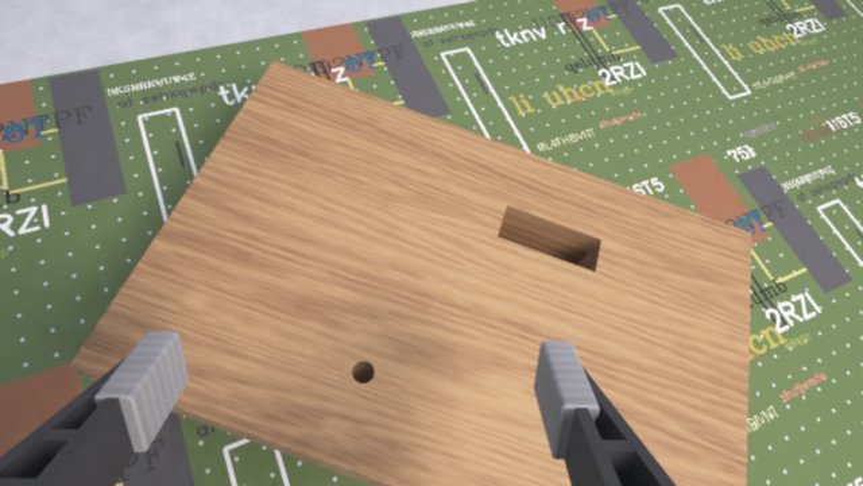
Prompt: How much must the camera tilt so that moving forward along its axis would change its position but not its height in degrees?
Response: 62 deg

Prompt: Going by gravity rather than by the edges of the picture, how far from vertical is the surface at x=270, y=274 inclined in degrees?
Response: 90 deg

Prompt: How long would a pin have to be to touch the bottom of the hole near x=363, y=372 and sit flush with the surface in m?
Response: 0.01 meters

